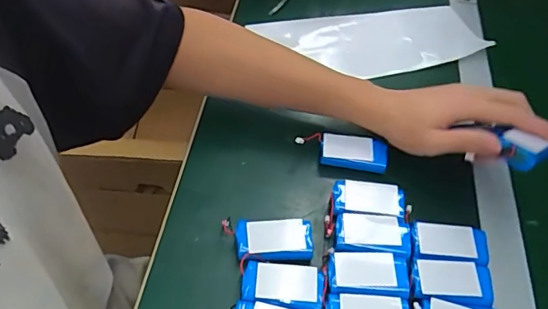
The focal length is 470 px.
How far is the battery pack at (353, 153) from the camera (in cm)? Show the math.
Edge pixels: (320, 146), (387, 156)
Physical span ≈ 7.0 cm
Span in pixels = √((387 − 320)² + (156 − 146)²) = 68 px
Distance from the camera = focal length × physical span / span in pixels = 470 × 7.0 / 68 = 48.4 cm
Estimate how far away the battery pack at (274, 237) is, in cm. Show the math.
Edge pixels: (235, 240), (312, 240)
Physical span ≈ 7.0 cm
Span in pixels = 312 − 235 = 77 px
Distance from the camera = focal length × physical span / span in pixels = 470 × 7.0 / 77 = 42.7 cm
